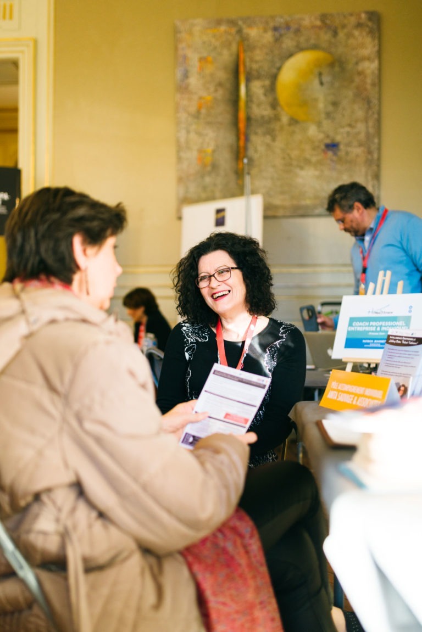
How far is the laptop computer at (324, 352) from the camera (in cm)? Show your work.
Edge pixels: (317, 331), (330, 370)
Real size ≈ 22.3 cm
Apparent size = sqrt((330 - 317)^2 + (370 - 331)^2) = 41 px
Focal length ≈ 580 px
Distance = focal length * real size / apparent size = 580 * 22.3 / 41 = 315.5 cm
